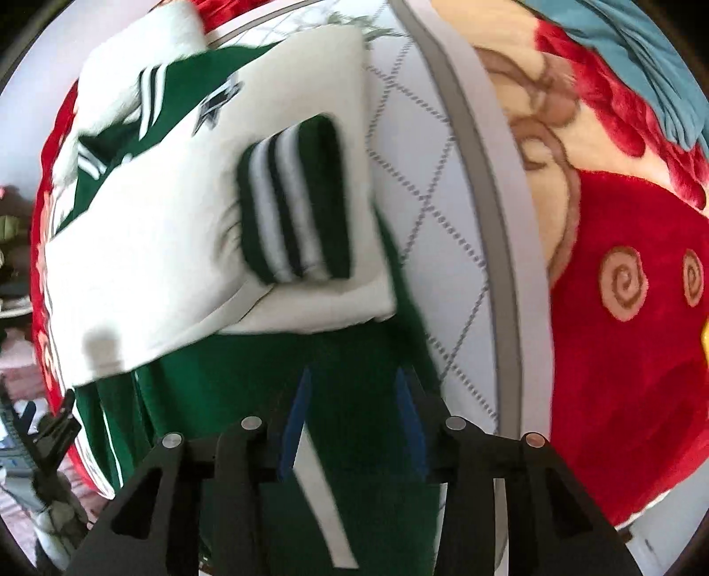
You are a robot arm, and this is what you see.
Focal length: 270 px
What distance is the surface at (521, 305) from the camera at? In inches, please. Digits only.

4.2

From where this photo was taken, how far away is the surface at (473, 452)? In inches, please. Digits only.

2.4

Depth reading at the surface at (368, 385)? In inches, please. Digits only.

4.7

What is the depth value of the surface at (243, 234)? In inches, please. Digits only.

4.5

